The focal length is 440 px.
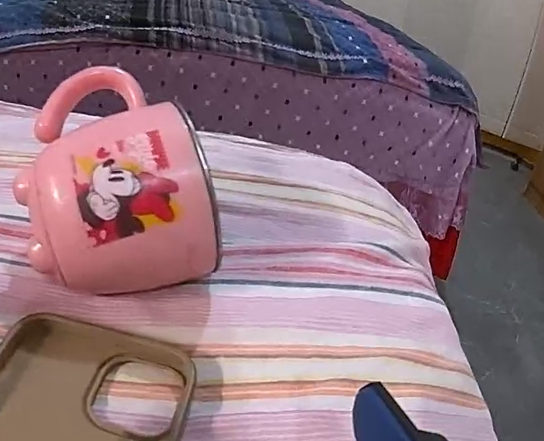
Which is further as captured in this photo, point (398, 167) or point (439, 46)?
point (439, 46)

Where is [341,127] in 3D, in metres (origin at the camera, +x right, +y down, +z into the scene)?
(0.122, -0.158, 0.749)

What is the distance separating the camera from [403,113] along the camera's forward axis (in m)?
0.740

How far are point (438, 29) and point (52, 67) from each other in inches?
77.12

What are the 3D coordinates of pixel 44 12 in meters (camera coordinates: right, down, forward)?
(-0.379, -0.383, 0.651)

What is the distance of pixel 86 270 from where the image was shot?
0.155 metres

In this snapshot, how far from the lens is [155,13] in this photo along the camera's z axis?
2.264ft

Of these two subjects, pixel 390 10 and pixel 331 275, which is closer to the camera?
pixel 331 275

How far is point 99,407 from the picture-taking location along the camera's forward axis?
5.40 inches

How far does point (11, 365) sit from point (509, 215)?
6.170ft

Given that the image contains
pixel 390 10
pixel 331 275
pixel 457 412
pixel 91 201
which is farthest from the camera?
pixel 390 10

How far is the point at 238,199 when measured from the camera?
0.827 ft

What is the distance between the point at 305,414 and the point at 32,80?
707mm

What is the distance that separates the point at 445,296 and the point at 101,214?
1.107 m

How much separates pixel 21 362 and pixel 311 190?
19.3 cm

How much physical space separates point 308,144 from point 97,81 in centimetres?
59.6

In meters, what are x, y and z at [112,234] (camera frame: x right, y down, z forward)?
(-0.056, 0.005, 0.150)

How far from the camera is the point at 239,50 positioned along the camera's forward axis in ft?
2.223

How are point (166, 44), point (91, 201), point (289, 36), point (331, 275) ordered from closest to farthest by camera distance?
point (91, 201) < point (331, 275) < point (166, 44) < point (289, 36)

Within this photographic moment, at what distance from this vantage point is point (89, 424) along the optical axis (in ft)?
0.426

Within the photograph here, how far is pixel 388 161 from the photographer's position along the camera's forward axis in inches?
30.96

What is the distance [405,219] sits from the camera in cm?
31.3

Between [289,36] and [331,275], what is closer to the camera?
[331,275]
